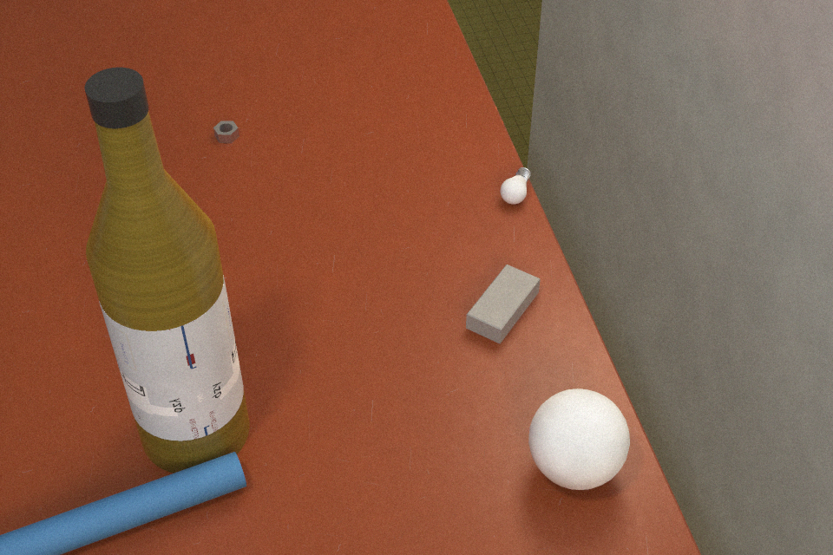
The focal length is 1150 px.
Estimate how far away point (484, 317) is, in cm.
86.3
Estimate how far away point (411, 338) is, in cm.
87.2
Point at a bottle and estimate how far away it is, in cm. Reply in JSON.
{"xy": [161, 290], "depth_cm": 65.5}
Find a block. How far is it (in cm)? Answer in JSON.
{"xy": [502, 303], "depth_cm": 87.2}
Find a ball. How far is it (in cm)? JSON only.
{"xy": [579, 439], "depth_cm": 73.4}
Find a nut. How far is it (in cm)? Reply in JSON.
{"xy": [226, 132], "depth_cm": 102.5}
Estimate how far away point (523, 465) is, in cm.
79.2
